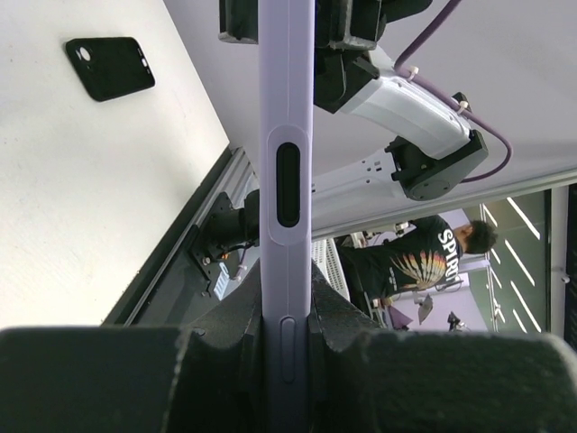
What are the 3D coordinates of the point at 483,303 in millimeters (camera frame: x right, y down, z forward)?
(1957, 823, 3552)

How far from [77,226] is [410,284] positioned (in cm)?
195.4

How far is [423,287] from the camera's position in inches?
82.14

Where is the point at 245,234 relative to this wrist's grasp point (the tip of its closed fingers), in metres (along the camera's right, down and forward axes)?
(-0.074, 0.005, 0.453)

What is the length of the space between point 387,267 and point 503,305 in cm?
311.1

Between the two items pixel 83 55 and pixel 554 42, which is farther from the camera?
pixel 554 42

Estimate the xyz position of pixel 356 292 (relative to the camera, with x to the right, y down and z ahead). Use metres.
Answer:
(0.369, 0.393, 1.972)

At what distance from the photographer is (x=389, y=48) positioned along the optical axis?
0.70 metres

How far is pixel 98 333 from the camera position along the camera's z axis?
34mm

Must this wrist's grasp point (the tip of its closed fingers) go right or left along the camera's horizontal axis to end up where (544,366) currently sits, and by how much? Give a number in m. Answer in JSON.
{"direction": "right", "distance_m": 0.025}

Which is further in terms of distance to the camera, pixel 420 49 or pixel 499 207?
pixel 499 207

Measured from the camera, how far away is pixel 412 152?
47.6 cm

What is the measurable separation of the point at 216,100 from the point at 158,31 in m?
0.20

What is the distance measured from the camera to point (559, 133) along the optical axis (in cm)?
76.1

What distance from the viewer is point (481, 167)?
820 millimetres

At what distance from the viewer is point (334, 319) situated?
82mm

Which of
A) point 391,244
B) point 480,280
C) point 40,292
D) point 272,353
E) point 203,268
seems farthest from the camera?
point 480,280

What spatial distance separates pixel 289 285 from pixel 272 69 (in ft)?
0.16

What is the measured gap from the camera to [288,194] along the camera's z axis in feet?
0.27

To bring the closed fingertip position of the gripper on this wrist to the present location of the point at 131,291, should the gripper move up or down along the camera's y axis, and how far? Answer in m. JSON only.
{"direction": "down", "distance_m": 0.067}

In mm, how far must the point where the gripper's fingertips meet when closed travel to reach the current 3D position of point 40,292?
288

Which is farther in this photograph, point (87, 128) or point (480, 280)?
point (480, 280)

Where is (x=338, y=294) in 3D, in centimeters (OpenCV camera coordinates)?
(1.4, 2.0, 10.0)

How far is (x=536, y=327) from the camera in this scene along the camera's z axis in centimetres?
426.3

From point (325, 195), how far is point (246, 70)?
39.3 cm

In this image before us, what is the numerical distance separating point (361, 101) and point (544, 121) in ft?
2.08

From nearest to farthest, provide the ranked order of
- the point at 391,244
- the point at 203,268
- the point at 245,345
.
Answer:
the point at 245,345 < the point at 203,268 < the point at 391,244
